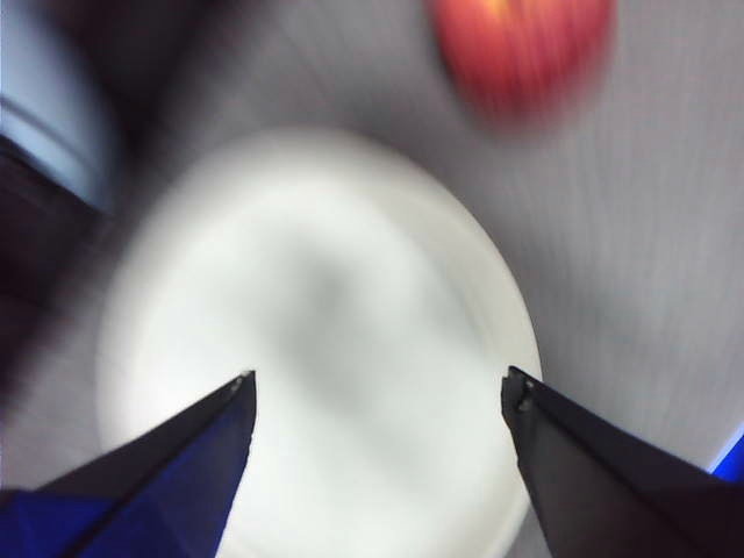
| left/right shift for the plate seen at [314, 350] (centimeters) | 3.5 to the left |
| fingertips → the apple (centimeters) | 15.0 |
| TCP to the plate along tool axis (centimeters) | 13.3 |
